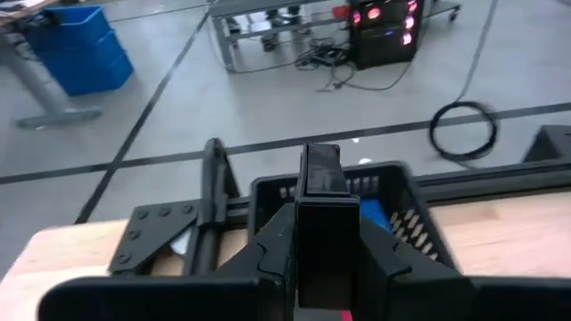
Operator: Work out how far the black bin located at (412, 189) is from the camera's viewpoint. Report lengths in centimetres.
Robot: 18.5
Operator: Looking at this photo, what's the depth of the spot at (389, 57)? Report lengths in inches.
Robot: 83.1
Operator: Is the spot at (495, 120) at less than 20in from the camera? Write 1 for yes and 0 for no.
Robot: 0
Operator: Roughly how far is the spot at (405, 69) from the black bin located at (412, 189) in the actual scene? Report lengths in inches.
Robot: 83.3
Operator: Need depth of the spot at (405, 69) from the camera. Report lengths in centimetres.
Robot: 204.1
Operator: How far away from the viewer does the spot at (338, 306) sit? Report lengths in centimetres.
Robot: 8.3
